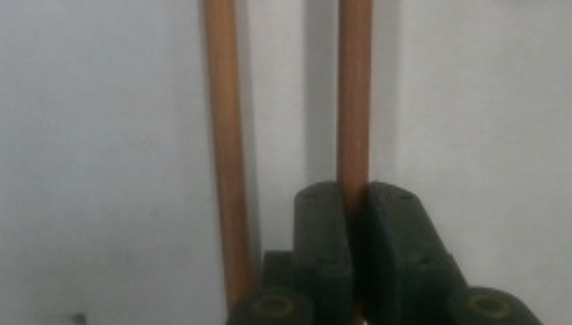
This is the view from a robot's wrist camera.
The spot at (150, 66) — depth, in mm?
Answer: 120 mm.
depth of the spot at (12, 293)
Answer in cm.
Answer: 11.9 cm.
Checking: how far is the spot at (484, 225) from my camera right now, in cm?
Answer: Its depth is about 12.3 cm.
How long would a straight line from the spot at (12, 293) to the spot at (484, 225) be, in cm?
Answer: Roughly 11.4 cm.
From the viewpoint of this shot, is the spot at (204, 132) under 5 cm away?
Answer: no
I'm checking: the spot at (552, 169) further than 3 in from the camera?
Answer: yes
